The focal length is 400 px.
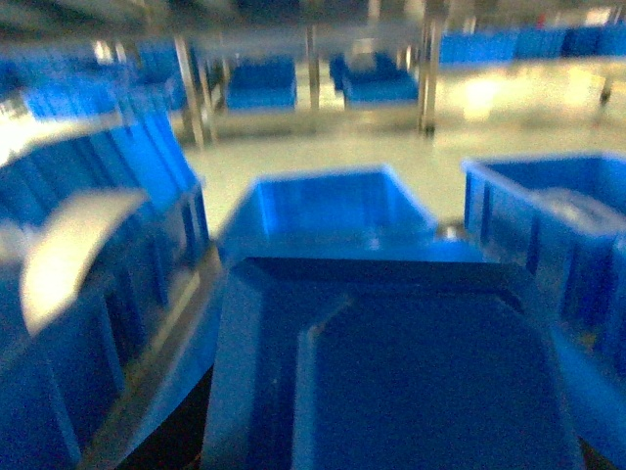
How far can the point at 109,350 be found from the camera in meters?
0.460

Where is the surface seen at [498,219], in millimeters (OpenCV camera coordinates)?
(345, -49, 770)

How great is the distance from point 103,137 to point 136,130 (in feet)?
0.384

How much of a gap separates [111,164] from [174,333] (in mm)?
265

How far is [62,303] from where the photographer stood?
0.410 m

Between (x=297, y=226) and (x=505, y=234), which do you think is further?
(x=297, y=226)

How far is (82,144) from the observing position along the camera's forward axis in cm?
52.2

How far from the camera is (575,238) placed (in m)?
0.521

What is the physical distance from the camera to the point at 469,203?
903 mm

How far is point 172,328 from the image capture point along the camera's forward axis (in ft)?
1.998

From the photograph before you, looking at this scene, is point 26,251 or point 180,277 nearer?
point 26,251

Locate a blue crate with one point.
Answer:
[324, 211]

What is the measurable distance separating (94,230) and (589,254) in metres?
0.598

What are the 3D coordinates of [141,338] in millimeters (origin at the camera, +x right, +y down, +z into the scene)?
(-251, 130, 551)

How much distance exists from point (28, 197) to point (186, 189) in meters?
0.311

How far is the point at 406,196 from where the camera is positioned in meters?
0.715

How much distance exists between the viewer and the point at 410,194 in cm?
69.9

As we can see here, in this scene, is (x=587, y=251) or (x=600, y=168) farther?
(x=600, y=168)
